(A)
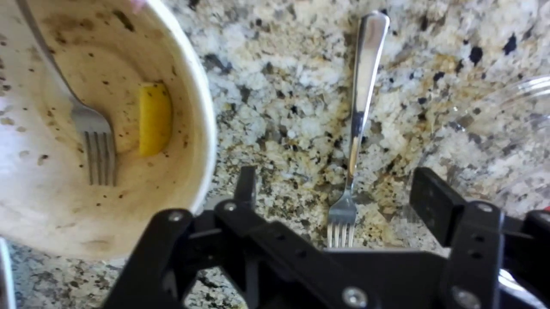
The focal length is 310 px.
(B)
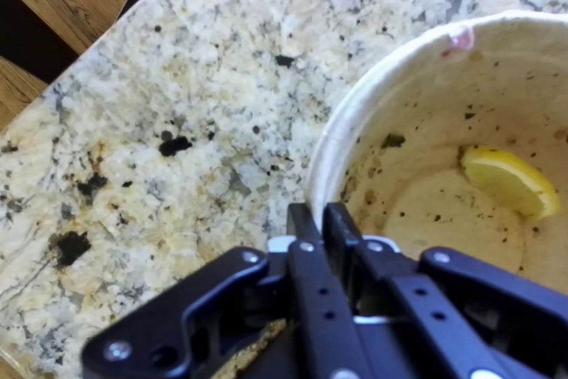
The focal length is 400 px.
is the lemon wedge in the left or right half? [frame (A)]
left
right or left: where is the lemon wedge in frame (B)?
right
